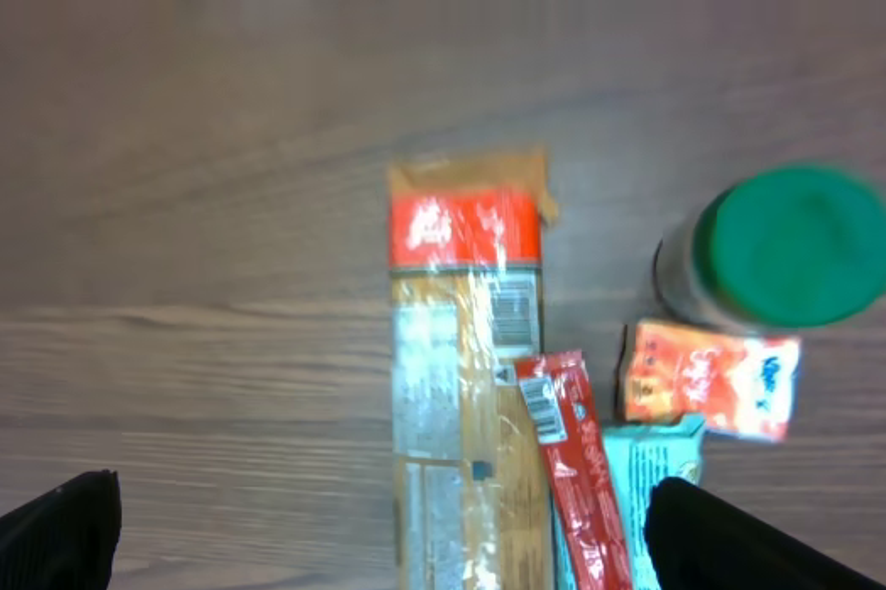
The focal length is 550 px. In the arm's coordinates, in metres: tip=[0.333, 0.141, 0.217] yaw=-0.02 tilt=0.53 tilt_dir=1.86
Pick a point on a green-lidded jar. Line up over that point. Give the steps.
Green-lidded jar: pixel (790, 245)
Where the gripper would land: (455, 396)
Error right in the picture: about 0.135 m
Error up in the picture: about 0.066 m
Picture right, in the arm's axes = (cos(yaw), sin(yaw)) = (cos(-0.02), sin(-0.02)) = (1.000, -0.020)
Picture up, in the arm's axes = (-sin(yaw), cos(yaw)) = (0.020, 1.000)
Move = error right * picture right + error up * picture up = 0.135 * (1.000, -0.020) + 0.066 * (0.020, 1.000) = (0.136, 0.063) m
Goal = tip + move = (0.333, 0.141) + (0.136, 0.063) = (0.469, 0.204) m
Length of the move = sqrt(0.136^2 + 0.063^2) = 0.150 m
Lined up before the move (within 0.02 m)? 0.150 >= 0.02, so no
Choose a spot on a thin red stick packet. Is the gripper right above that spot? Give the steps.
Thin red stick packet: pixel (577, 474)
Where the gripper would land: (455, 396)
Error right in the picture: about 0.059 m
Error up in the picture: about -0.036 m
Picture right, in the arm's axes = (cos(yaw), sin(yaw)) = (cos(-0.02), sin(-0.02)) = (1.000, -0.020)
Picture up, in the arm's axes = (-sin(yaw), cos(yaw)) = (0.020, 1.000)
Move = error right * picture right + error up * picture up = 0.059 * (1.000, -0.020) + (-0.036) * (0.020, 1.000) = (0.058, -0.037) m
Goal = tip + move = (0.333, 0.141) + (0.058, -0.037) = (0.391, 0.104) m
Length of the move = sqrt(0.058^2 + (-0.037)^2) = 0.069 m
Lined up (within 0.02 m)? 0.069 >= 0.02, so no
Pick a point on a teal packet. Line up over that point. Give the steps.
Teal packet: pixel (634, 480)
Where the gripper would land: (455, 396)
Error right in the picture: about 0.087 m
Error up in the picture: about -0.039 m
Picture right, in the arm's axes = (cos(yaw), sin(yaw)) = (cos(-0.02), sin(-0.02)) = (1.000, -0.020)
Picture up, in the arm's axes = (-sin(yaw), cos(yaw)) = (0.020, 1.000)
Move = error right * picture right + error up * picture up = 0.087 * (1.000, -0.020) + (-0.039) * (0.020, 1.000) = (0.086, -0.041) m
Goal = tip + move = (0.333, 0.141) + (0.086, -0.041) = (0.419, 0.100) m
Length of the move = sqrt(0.086^2 + (-0.041)^2) = 0.095 m
Lined up before the move (within 0.02 m)? 0.095 >= 0.02, so no
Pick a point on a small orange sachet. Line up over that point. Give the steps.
Small orange sachet: pixel (712, 381)
Where the gripper would land: (455, 396)
Error right in the picture: about 0.126 m
Error up in the picture: about 0.010 m
Picture right, in the arm's axes = (cos(yaw), sin(yaw)) = (cos(-0.02), sin(-0.02)) = (1.000, -0.020)
Picture up, in the arm's axes = (-sin(yaw), cos(yaw)) = (0.020, 1.000)
Move = error right * picture right + error up * picture up = 0.126 * (1.000, -0.020) + 0.010 * (0.020, 1.000) = (0.126, 0.007) m
Goal = tip + move = (0.333, 0.141) + (0.126, 0.007) = (0.459, 0.148) m
Length of the move = sqrt(0.126^2 + 0.007^2) = 0.126 m
Lined up before the move (within 0.02 m)? 0.126 >= 0.02, so no
